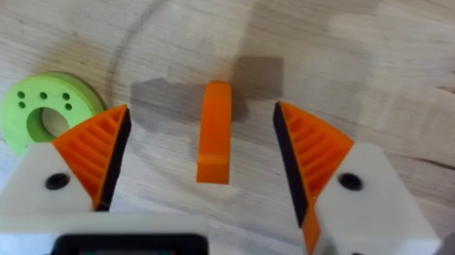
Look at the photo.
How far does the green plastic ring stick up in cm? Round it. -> 2 centimeters
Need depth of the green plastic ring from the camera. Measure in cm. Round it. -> 26 centimeters
